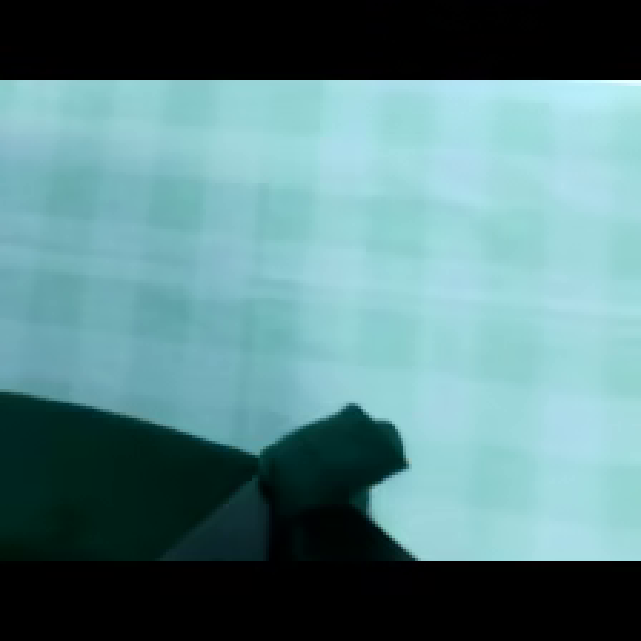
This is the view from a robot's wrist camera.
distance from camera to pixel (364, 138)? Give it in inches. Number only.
18.7
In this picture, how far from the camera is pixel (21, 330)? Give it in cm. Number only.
48.7
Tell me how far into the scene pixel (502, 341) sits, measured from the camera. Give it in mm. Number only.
442
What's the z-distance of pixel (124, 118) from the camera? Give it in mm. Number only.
500
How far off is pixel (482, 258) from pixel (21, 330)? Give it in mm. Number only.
336
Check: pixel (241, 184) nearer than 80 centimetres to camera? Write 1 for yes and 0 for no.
1
